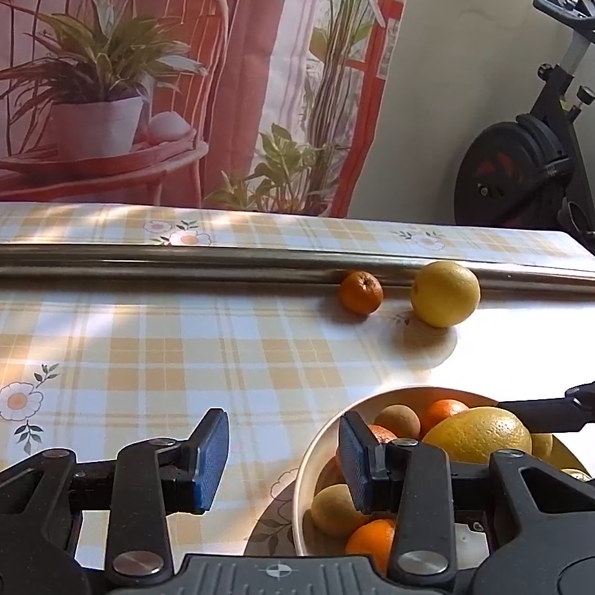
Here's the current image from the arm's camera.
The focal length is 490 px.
- The small orange at x=358, y=291: how wide?
- I'd estimate 3.5cm.
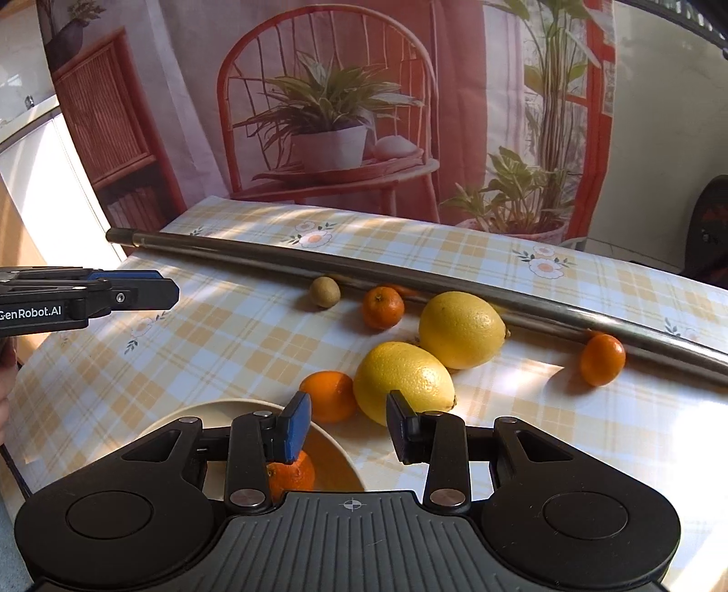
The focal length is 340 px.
- The tangerine at x=382, y=309: how wide?
- I'd estimate 3.3cm.
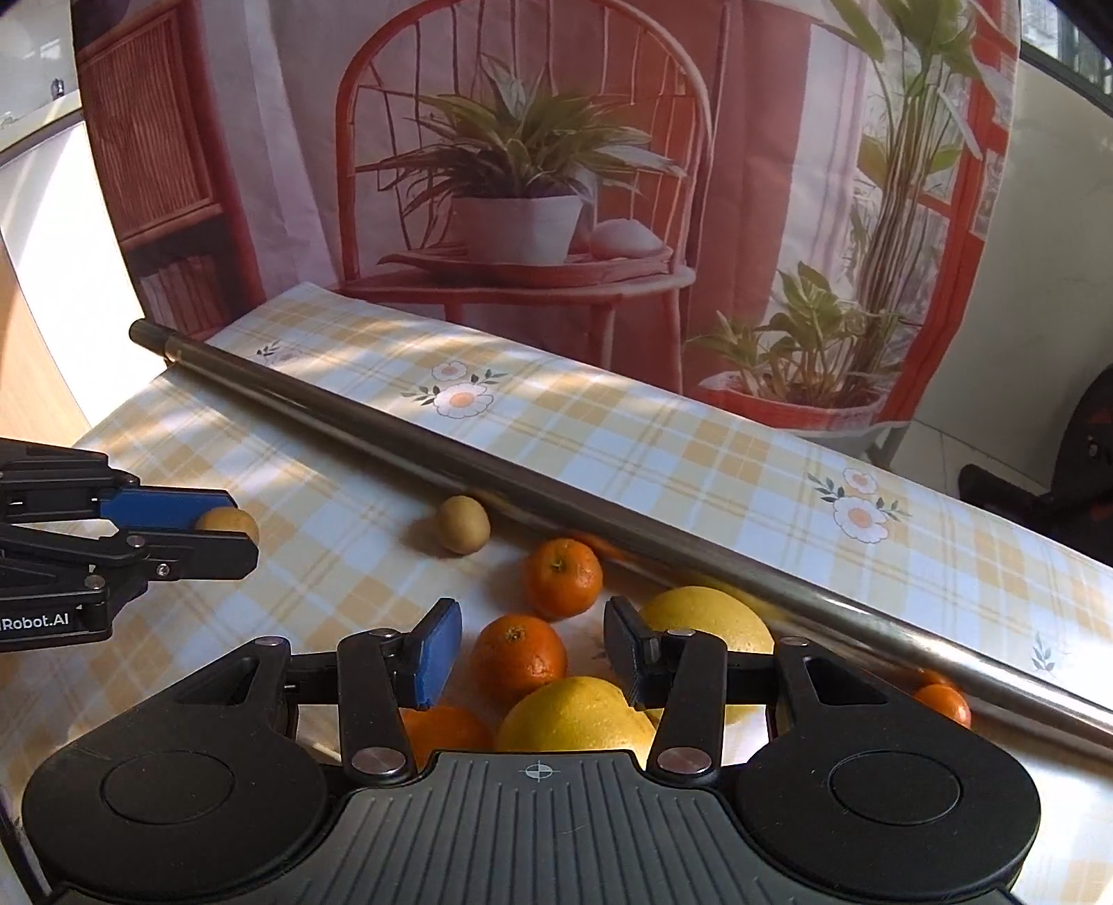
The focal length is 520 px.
- The orange at x=562, y=570: how wide?
- I'd estimate 3.3cm.
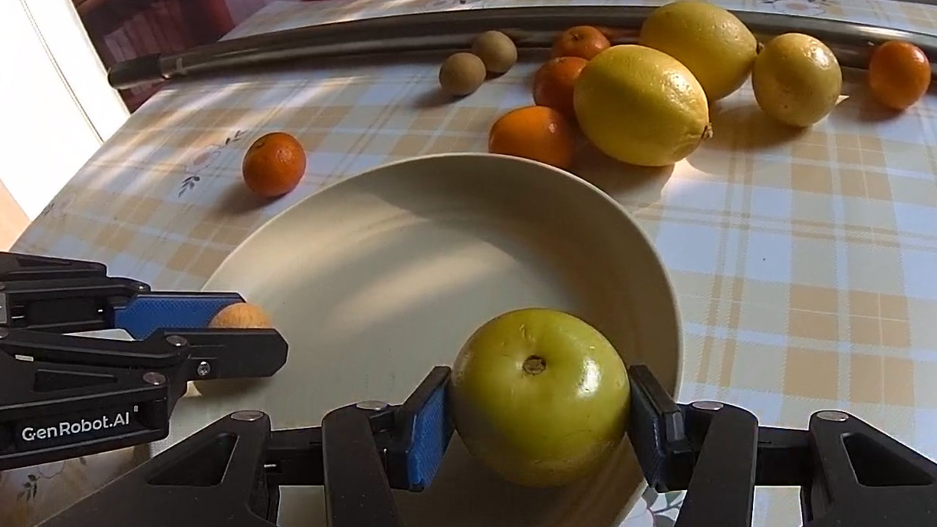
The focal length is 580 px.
- The yellow-green fruit at x=641, y=105: how wide?
- I'd estimate 5.9cm.
